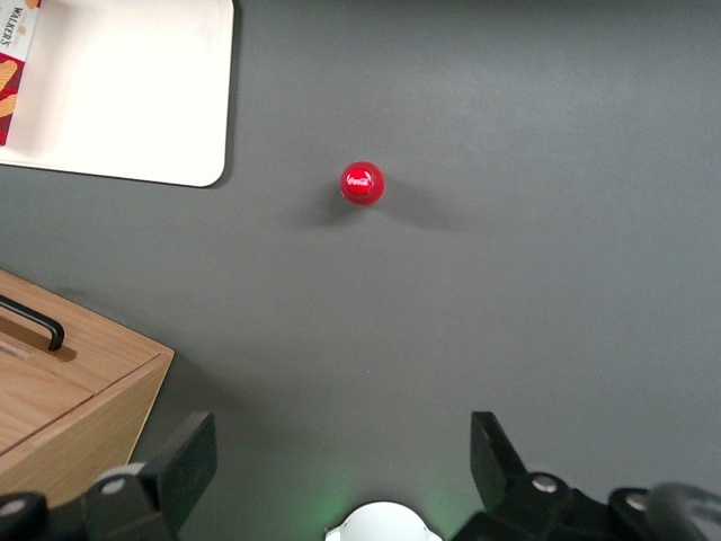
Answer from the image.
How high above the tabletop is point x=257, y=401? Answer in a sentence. It's 0.000 meters up.
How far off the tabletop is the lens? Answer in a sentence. It's 0.605 meters up.
